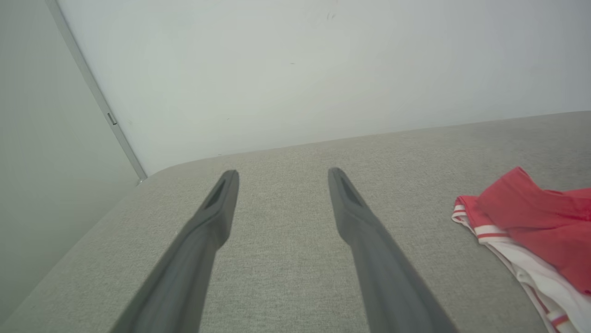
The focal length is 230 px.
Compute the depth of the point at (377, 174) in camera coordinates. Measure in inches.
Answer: Depth: 13.5 in.
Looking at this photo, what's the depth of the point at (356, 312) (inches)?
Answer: The depth is 7.5 in.
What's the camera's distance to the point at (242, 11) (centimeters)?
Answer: The camera is 54.1 cm from the point at (242, 11).
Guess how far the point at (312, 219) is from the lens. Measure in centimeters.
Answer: Roughly 28.2 cm.
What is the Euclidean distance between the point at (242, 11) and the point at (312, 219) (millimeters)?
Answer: It's about 527 mm.
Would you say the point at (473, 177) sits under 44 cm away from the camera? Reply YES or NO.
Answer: YES
